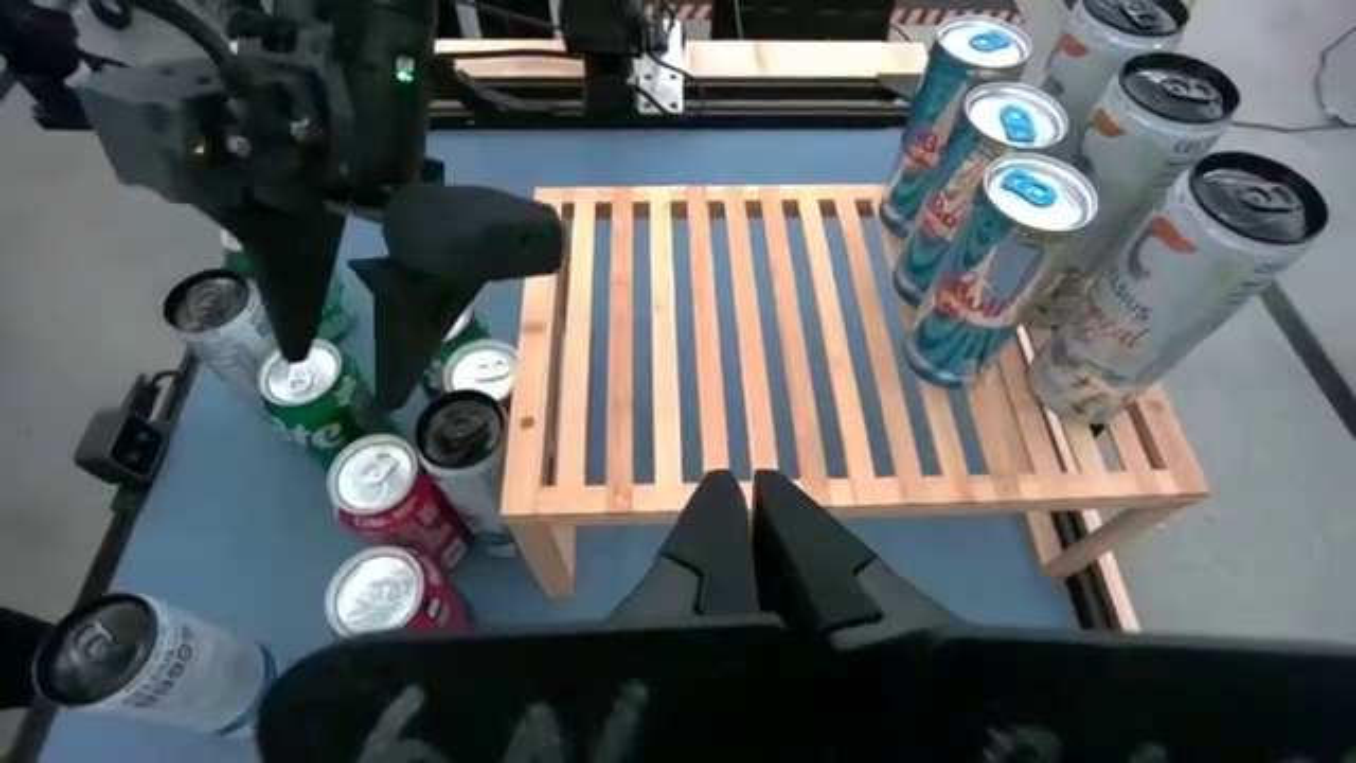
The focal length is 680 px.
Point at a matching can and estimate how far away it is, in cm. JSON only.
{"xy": [1236, 223], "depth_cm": 28.0}
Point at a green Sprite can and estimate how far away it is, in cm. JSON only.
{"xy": [318, 395], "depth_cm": 45.2}
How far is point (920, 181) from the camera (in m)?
0.428
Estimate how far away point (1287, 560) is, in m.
1.403
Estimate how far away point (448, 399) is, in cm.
41.2
